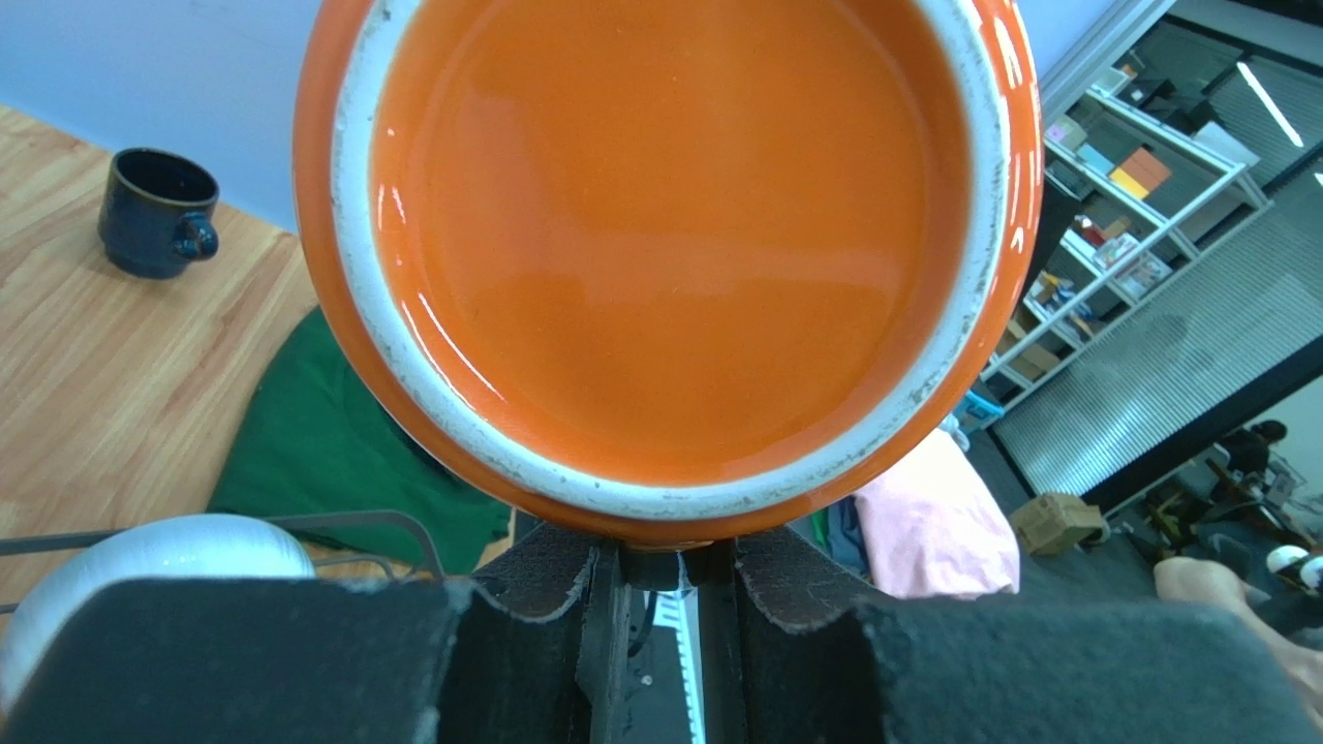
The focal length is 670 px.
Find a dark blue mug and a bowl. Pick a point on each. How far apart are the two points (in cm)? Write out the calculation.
Dark blue mug: pixel (158, 205), depth ≈ 46.6 cm
Bowl: pixel (668, 213), depth ≈ 8.7 cm
Gap in the image plane ≈ 37.3 cm
Depth gap = 46.6 − 8.7 = 37.9 cm
Total distance = √(gap in the image plane² + depth gap²) = √(37.3² + 37.9²) = 53.2 cm
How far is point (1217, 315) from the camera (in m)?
3.186
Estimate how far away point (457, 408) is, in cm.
8.5
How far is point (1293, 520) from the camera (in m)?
2.828
